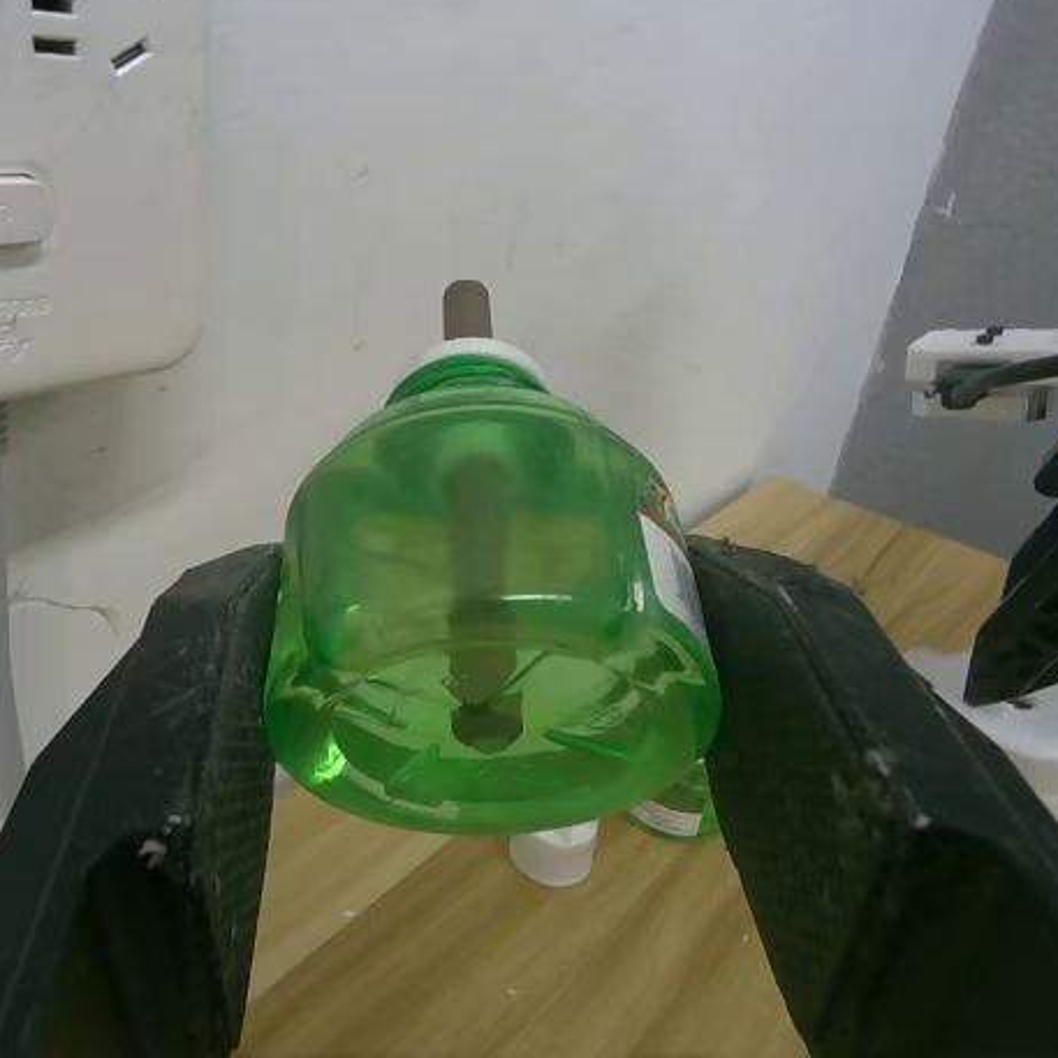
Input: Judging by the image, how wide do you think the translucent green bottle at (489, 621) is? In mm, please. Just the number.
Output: 39
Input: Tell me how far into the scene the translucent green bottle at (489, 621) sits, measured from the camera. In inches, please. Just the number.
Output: 3.0
